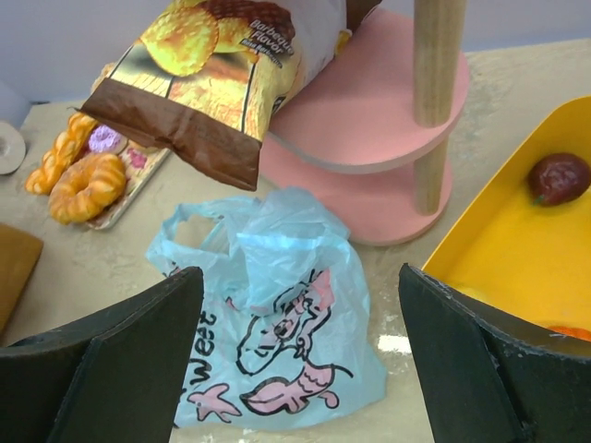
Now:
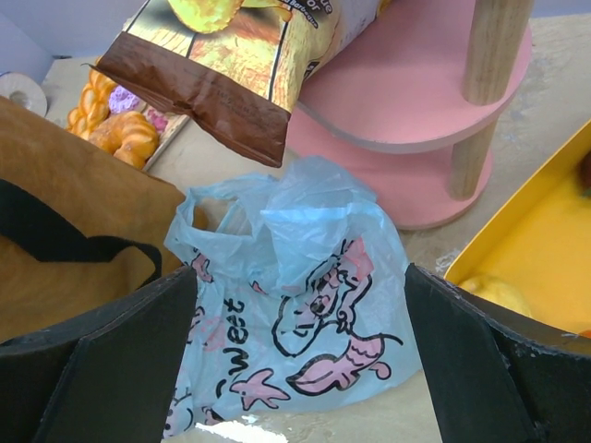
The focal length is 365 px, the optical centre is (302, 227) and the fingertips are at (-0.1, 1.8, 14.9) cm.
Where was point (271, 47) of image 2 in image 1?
[242, 86]
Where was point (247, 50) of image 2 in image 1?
[220, 89]
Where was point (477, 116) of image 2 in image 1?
[429, 137]
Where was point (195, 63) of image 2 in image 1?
[174, 103]
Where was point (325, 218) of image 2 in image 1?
[296, 247]
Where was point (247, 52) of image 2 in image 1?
[221, 90]
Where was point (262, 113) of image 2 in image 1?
[236, 143]
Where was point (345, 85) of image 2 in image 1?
[310, 116]
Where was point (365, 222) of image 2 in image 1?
[333, 256]
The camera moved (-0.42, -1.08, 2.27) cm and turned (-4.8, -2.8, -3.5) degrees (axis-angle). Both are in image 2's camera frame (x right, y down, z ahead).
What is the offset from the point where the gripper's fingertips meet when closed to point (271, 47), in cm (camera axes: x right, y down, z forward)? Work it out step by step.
Match in image 1: (242, 86)
Lens distortion: small
With the camera's turn undone = (242, 86) rotated by (4.8, 2.8, 3.5) degrees = (268, 48)
Disparity in x = 268 - 271 = -3 px, too small to triangulate
Estimated depth ~ 22.6 cm
Right of the camera ~ -1.9 cm
Down from the camera ~ -11.3 cm
From the fingertips = (right, down, depth) - fingertips = (-1.9, -11.3, 22.6) - (-0.1, 1.8, 14.9) = (-1.8, -13.1, 7.7) cm
Between the fingers? no
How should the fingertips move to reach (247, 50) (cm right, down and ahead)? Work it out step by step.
Match in image 1: (220, 89)
Lens distortion: small
With the camera's turn undone = (220, 89) rotated by (4.8, 2.8, 3.5) degrees = (246, 50)
Disparity in x = 246 - 247 = -1 px, too small to triangulate
Estimated depth ~ 22.8 cm
Right of the camera ~ -3.5 cm
Down from the camera ~ -11.2 cm
From the fingertips = (right, down, depth) - fingertips = (-3.5, -11.2, 22.8) - (-0.1, 1.8, 14.9) = (-3.4, -13.0, 7.9) cm
Between the fingers? no
